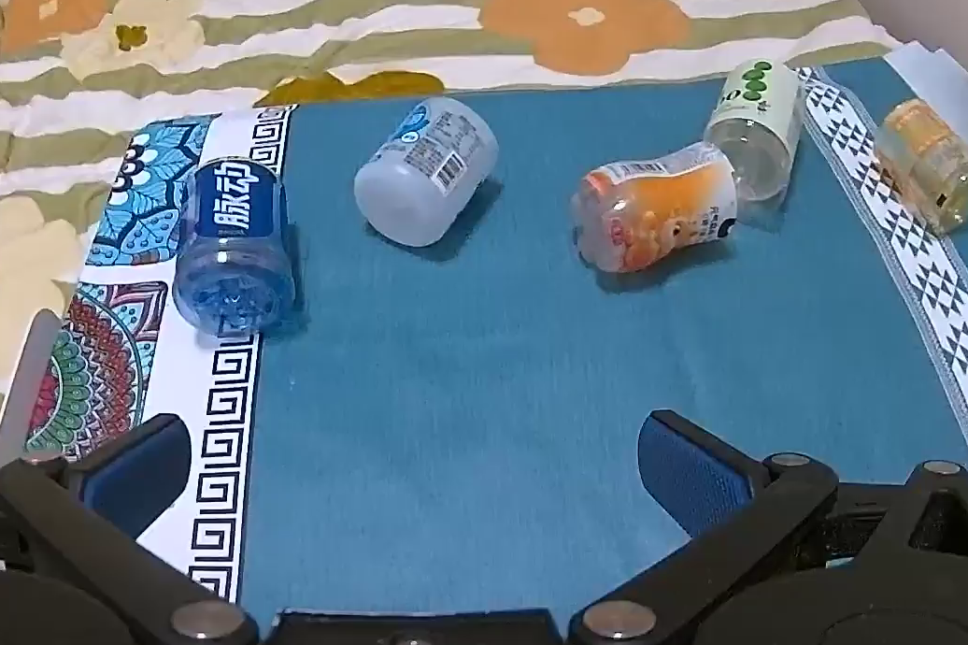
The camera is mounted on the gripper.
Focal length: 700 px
Along the camera's left-right direction, which way would the white cup seen at [426, 170] have to move to get farther from the blue-label cup seen at [237, 248]: right or left?
right

If the arm is centered on the green-dot cup seen at [756, 131] and needs to be centered on the white cup seen at [426, 170], does it move right or left in the camera view?
left

